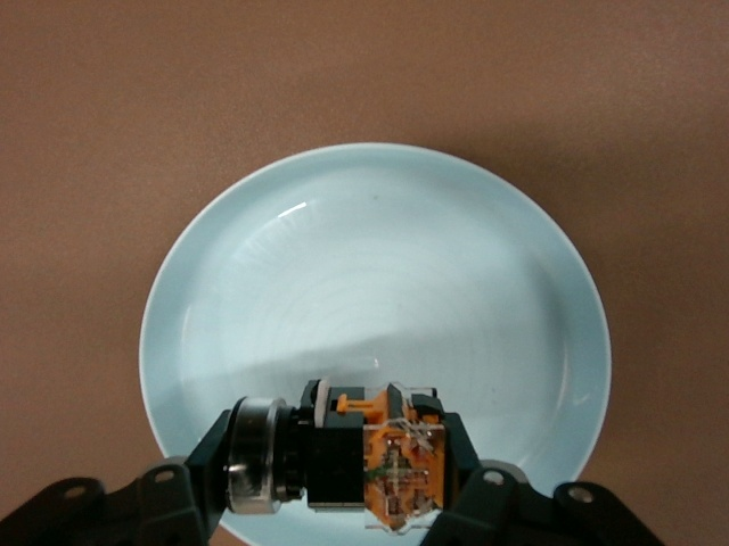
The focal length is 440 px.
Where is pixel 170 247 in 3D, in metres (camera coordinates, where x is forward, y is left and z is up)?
(0.188, 0.085, 0.013)

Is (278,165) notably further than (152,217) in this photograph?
No

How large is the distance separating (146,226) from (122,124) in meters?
0.04

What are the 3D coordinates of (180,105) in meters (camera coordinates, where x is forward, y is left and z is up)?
(0.175, 0.075, 0.069)

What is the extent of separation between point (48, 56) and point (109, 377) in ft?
0.45

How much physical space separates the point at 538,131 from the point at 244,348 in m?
0.15

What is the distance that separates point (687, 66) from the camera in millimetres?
163

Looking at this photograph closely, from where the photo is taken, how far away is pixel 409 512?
0.12 metres

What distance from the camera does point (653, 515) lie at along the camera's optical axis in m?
0.20

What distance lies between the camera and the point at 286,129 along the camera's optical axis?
0.575ft

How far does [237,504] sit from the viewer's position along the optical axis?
12.4 cm

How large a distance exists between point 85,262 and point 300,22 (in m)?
0.14

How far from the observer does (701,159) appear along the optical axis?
16.9 centimetres

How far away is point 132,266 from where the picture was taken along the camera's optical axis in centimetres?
19.1

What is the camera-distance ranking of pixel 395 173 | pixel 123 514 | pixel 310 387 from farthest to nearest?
pixel 395 173 > pixel 310 387 > pixel 123 514

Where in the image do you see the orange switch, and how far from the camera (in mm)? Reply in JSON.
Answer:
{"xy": [376, 461], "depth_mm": 124}

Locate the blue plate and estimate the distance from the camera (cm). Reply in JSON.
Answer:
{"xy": [376, 262], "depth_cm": 18.1}

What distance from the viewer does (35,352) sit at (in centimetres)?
20.2

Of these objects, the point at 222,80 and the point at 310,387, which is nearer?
the point at 310,387
